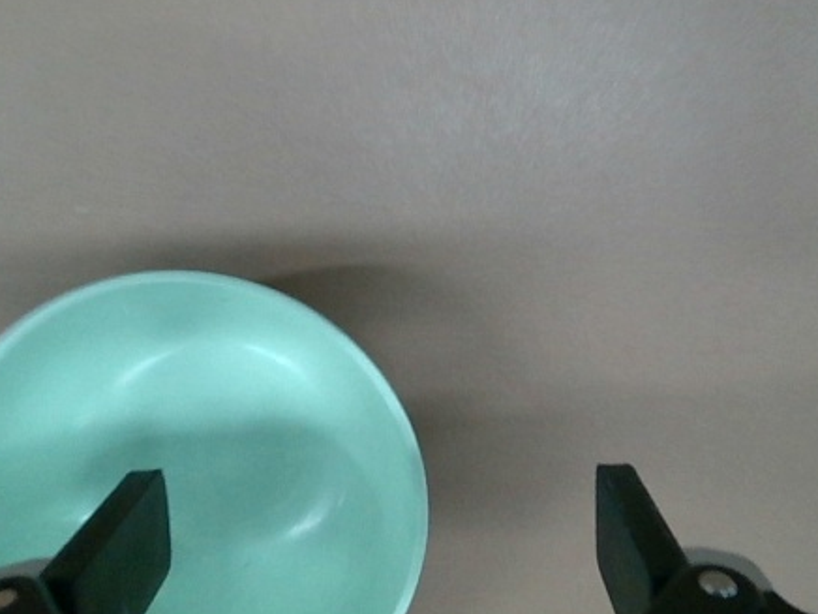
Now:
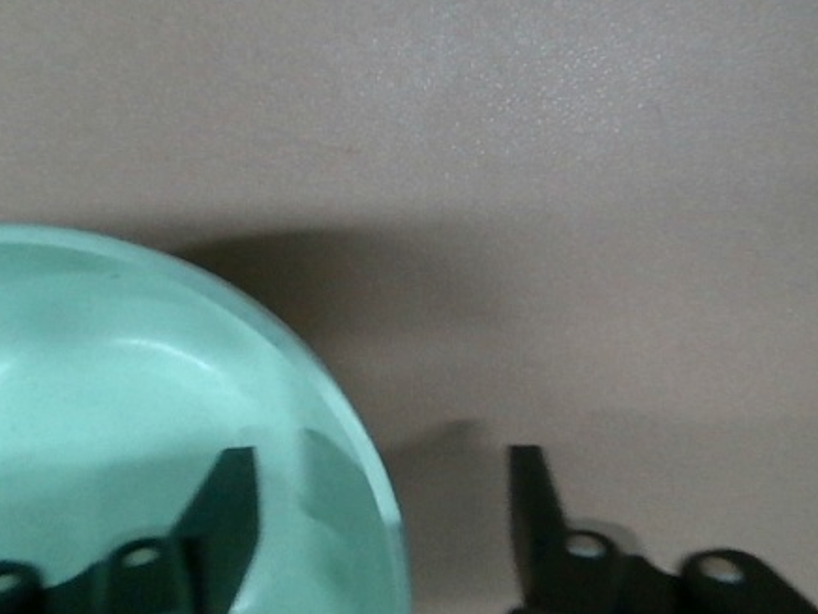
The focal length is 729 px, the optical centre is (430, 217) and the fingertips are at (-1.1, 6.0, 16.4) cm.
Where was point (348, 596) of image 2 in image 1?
[389, 520]
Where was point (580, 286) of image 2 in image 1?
[550, 305]
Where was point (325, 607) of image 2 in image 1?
[373, 528]
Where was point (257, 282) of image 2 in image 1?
[319, 300]
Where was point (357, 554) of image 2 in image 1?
[391, 493]
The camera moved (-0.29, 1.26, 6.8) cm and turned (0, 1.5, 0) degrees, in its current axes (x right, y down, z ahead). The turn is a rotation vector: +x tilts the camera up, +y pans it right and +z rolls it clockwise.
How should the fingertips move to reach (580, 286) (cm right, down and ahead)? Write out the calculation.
Match in image 1: (550, 305)
Lens distortion: small
Without the rotation = (550, 305) rotated by (0, -1.5, 0) degrees = (530, 305)
Disparity in x = 530 - 580 = -50 px
Pixels from centre = 530 - 430 = 100 px
Depth = (focal length × move right - pixels from centre × move ahead) / disparity = (729 × (-0.29) - 100 × 6.8) / (-50) = (-211.41 - 680) / (-50) = -891.41 / (-50) = 17.8 cm
Right of the camera = (x - centre x) × depth / focal length = (580 - 430) × 17.8 / 729 = 3.7 cm
Down from the camera = (y - centre y) × depth / focal length = (286 - 217) × 17.8 / 729 = 1.7 cm
Offset = (right, down, depth) - fingertips = (3.7, 1.7, 17.8) - (-1.1, 6.0, 16.4) = (4.8, -4.3, 1.4) cm
Between the fingers? no
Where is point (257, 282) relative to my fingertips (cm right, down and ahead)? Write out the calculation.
Match in image 1: (319, 300)
Lens distortion: small
Without the rotation = (319, 300) rotated by (0, -1.5, 0) degrees = (299, 300)
Disparity in x = 299 - 257 = 42 px
Pixels from centre = 299 - 430 = -131 px
Depth = (focal length × move right - pixels from centre × move ahead) / disparity = (729 × (-0.29) - (-131) × 6.8) / 42 = (-211.41 - (-890.8)) / 42 = 679.39 / 42 = 16.2 cm
Right of the camera = (x - centre x) × depth / focal length = (257 - 430) × 16.2 / 729 = -3.8 cm
Down from the camera = (y - centre y) × depth / focal length = (282 - 217) × 16.2 / 729 = 1.4 cm
Offset = (right, down, depth) - fingertips = (-3.8, 1.4, 16.2) - (-1.1, 6.0, 16.4) = (-2.7, -4.6, -0.2) cm
Between the fingers? no
